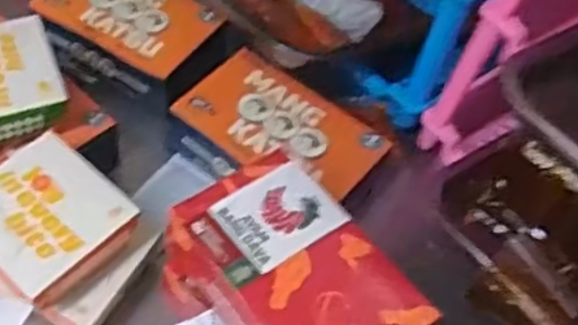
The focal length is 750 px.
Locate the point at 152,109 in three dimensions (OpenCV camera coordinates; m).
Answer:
(-0.135, -0.052, 0.728)

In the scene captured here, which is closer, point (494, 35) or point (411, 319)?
point (411, 319)

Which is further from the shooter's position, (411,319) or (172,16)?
(172,16)

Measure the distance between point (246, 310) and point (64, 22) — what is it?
373mm

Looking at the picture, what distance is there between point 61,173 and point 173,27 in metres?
0.233

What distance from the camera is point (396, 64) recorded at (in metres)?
0.783

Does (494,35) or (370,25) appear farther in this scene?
(370,25)

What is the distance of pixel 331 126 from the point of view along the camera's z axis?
0.708 m

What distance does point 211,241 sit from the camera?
534 mm

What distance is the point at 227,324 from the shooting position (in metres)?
0.561

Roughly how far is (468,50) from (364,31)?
131mm

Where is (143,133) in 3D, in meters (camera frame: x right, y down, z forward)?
(-0.147, -0.029, 0.741)

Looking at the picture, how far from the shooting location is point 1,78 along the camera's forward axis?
61.3 centimetres

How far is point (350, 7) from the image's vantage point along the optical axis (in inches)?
30.07

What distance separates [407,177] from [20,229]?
0.433 meters

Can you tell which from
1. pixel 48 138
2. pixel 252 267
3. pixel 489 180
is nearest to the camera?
pixel 252 267

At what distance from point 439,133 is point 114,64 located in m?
0.319

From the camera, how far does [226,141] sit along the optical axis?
0.674 metres

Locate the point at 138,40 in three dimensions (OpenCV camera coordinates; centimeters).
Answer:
(-14.9, -12.0, 72.8)

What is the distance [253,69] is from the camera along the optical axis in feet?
2.403

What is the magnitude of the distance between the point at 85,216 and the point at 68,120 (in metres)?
0.127

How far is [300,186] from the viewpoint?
576 millimetres

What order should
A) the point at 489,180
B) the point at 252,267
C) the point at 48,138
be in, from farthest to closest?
the point at 489,180 > the point at 48,138 > the point at 252,267
